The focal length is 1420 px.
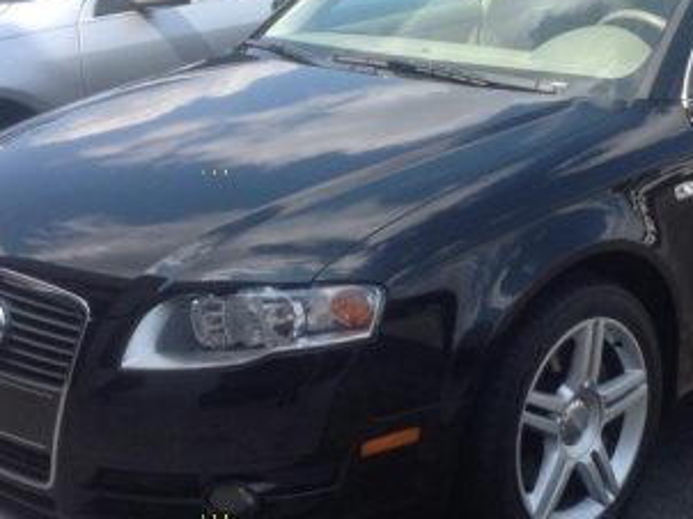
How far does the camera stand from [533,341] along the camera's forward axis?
3.28 metres

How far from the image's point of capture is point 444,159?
343 cm

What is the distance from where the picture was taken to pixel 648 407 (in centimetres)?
369

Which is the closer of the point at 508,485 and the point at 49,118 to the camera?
the point at 508,485

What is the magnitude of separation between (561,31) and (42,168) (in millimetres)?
1529

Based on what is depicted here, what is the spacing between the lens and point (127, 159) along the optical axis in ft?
12.1

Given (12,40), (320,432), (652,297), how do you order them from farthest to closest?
(12,40) > (652,297) > (320,432)

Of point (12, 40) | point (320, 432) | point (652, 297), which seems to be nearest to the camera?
point (320, 432)

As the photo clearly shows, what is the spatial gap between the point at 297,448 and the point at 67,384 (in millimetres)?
532

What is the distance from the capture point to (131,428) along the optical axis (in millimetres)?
3098

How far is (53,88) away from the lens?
5.69 m

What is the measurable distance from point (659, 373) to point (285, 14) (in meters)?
1.95

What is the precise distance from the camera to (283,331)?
10.0 feet

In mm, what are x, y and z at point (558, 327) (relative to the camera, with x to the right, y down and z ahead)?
(503, 161, 3331)

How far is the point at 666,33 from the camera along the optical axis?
3896 mm

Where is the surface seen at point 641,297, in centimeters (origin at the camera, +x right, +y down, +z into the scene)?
(78, 10, 369)

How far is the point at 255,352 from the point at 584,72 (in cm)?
142

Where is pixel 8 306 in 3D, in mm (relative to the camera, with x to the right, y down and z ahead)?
(-769, 107, 3315)

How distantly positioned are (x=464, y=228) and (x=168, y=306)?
683 mm

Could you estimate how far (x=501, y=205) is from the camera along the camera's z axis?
10.8 ft

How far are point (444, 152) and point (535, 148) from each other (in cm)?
23

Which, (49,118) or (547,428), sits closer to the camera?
(547,428)
